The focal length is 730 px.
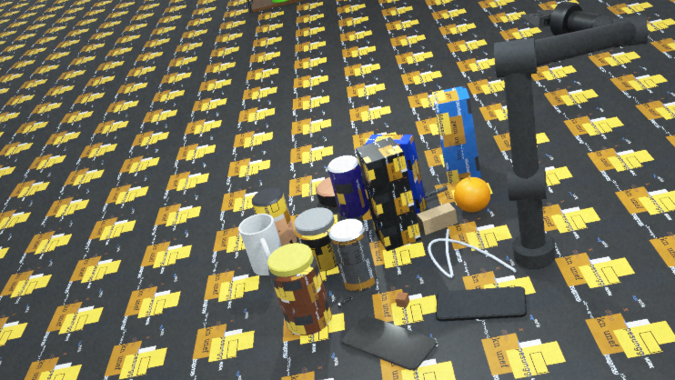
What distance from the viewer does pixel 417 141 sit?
5.820 feet

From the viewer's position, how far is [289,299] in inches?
47.67

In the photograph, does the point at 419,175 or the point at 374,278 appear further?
the point at 419,175

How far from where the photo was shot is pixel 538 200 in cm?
121.9

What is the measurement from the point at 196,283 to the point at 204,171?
1.622 feet

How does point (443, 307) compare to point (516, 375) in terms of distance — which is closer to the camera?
point (516, 375)

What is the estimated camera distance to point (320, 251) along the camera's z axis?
1374 mm

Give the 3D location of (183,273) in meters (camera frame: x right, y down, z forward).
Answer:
(-0.321, 0.174, 1.509)

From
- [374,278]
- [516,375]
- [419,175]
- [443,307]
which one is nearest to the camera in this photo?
[516,375]

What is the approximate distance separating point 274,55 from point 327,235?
132.7cm

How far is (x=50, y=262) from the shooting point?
1.671m

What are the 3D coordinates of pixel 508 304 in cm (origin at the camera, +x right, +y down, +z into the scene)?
(28.2, 18.8, 120.1)

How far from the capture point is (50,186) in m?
2.031

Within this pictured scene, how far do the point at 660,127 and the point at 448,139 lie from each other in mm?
472

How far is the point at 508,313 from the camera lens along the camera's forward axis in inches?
46.54

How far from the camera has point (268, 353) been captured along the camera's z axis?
124.0 centimetres

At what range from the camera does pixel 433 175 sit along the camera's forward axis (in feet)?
5.320

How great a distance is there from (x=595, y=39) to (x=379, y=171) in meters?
0.442

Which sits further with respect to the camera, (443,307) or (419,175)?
(419,175)

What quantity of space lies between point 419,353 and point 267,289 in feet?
1.205

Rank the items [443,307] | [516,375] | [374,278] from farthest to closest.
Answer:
[374,278] > [443,307] > [516,375]

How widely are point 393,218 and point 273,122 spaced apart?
0.781 meters

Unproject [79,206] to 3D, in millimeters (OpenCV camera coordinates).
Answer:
(-671, 44, 1883)
